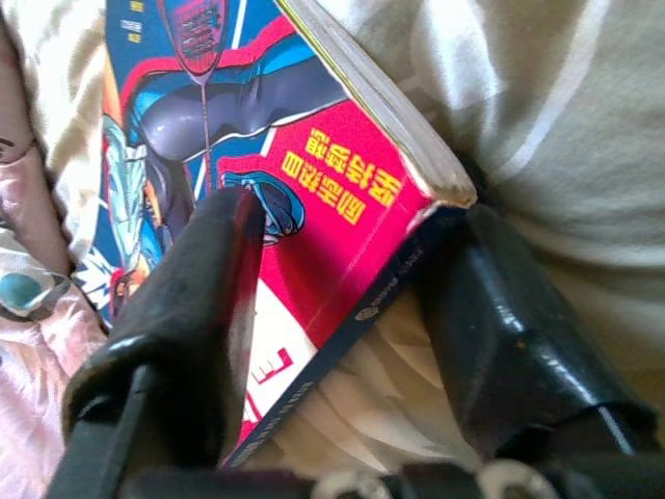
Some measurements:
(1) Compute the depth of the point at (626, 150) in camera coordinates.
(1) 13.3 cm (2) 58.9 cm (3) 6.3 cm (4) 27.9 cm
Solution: 3
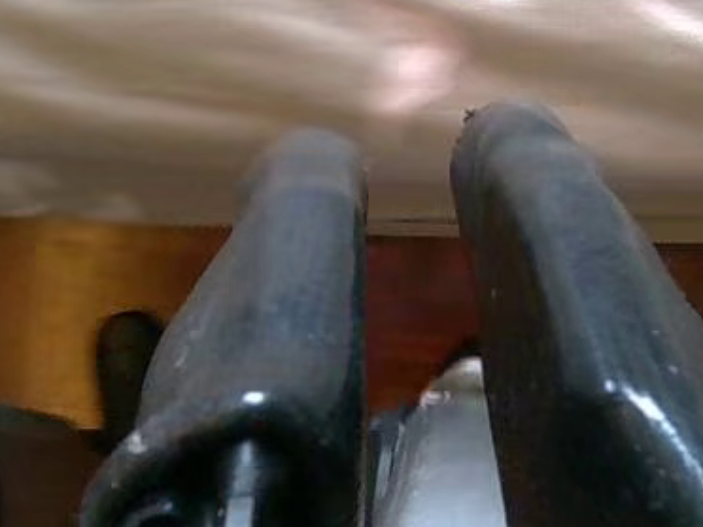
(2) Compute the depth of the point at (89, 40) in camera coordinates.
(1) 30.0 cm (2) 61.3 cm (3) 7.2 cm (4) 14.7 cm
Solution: 1
